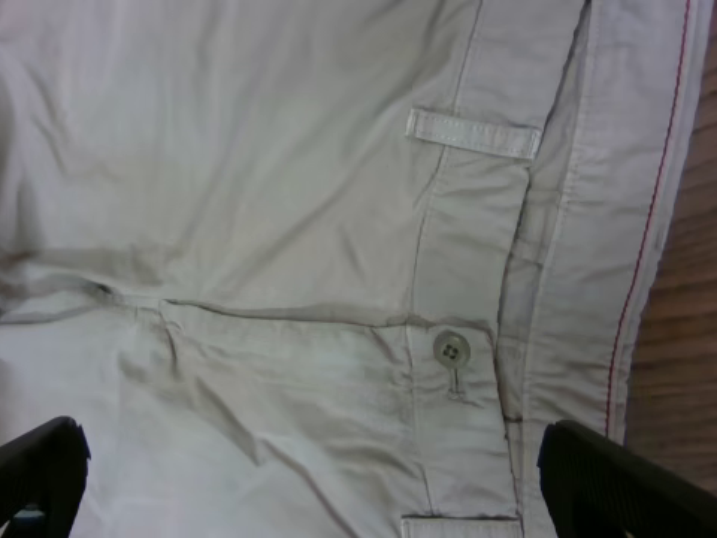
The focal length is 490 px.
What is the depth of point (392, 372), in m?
0.25
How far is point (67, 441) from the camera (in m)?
0.09
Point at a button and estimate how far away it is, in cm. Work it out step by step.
Location: (451, 345)
Edges: (437, 336), (465, 363)
Size in pixels = sqrt((465 - 437)**2 + (363 - 336)**2) = 39 px
Physical size ~ 1.8 cm
Distance from the camera = focal length * physical size / size in pixels = 490 * 1.8 / 39 = 22.6 cm
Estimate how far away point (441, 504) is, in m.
0.24
